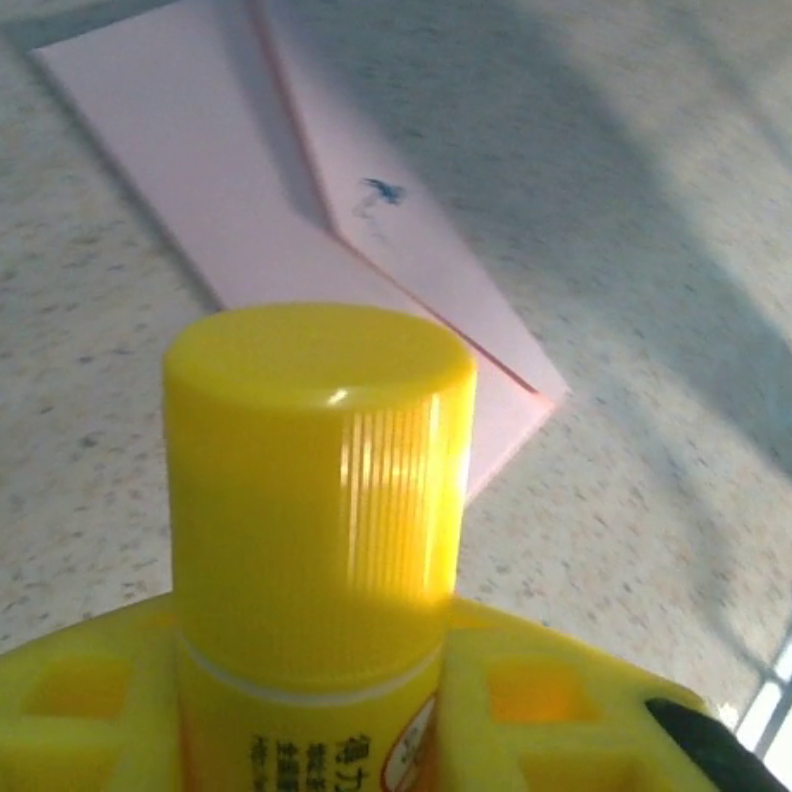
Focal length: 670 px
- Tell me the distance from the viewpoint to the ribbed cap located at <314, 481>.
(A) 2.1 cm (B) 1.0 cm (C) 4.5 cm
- (C)
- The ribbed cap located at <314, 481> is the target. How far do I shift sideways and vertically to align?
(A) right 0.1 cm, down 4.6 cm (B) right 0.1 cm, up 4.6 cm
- (B)
